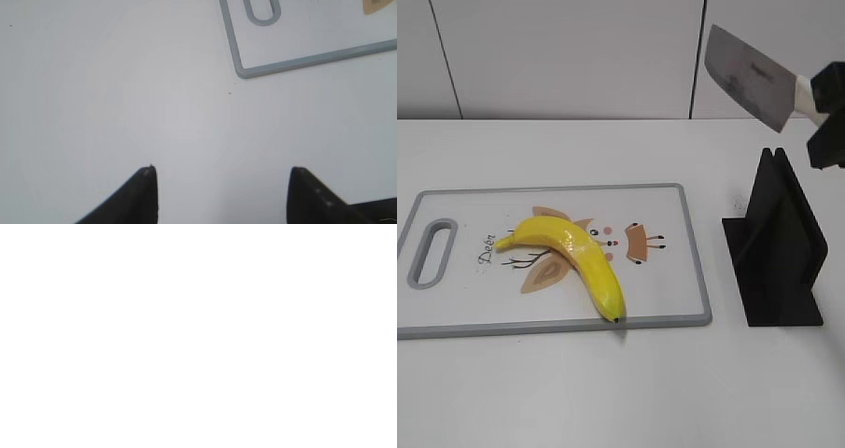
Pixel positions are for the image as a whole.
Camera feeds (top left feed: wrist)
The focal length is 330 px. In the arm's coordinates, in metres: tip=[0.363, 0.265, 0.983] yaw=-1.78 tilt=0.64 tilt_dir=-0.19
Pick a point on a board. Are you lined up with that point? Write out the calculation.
Board: at (301, 64)
Going straight down, the gripper lands at: (220, 198)
Error right in the picture ≈ 0.088 m
Error up in the picture ≈ 0.143 m
Picture right, in the arm's axes = (cos(yaw), sin(yaw)) = (cos(-1.78), sin(-1.78)) = (-0.208, -0.978)
Picture up, in the arm's axes = (-sin(yaw), cos(yaw)) = (0.978, -0.208)
Move = error right × picture right + error up × picture up = 0.088 × (-0.208, -0.978) + 0.143 × (0.978, -0.208) = (0.122, -0.116) m
Goal = tip + move = (0.363, 0.265) + (0.122, -0.116) = (0.485, 0.149) m
Length of the move = √(0.122² + (-0.116)²) = 0.168 m
Lined up (within 0.02 m)? 0.168 ≥ 0.02, so no
